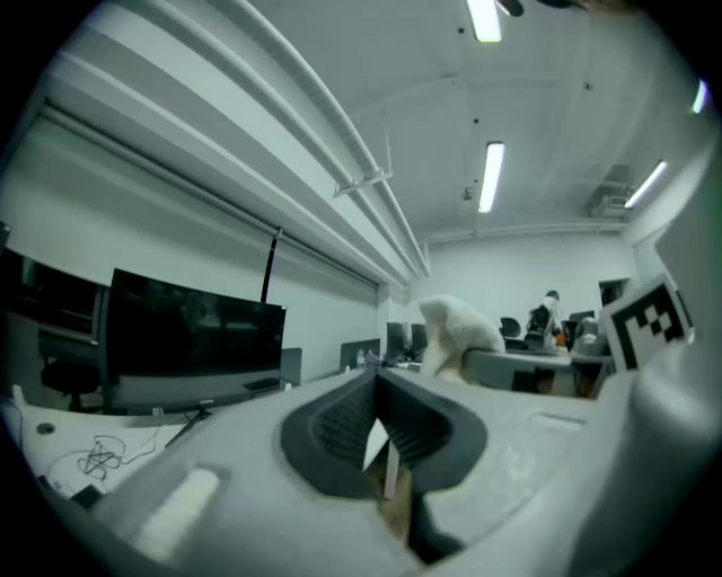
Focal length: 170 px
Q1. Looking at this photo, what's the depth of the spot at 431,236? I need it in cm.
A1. 233.9 cm

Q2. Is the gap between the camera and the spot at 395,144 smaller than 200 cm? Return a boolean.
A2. true

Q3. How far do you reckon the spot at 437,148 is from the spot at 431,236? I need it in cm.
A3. 123.1 cm

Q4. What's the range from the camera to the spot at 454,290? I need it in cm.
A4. 223.7 cm

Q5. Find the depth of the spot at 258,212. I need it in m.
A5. 0.736 m

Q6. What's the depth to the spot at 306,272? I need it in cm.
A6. 110.7 cm

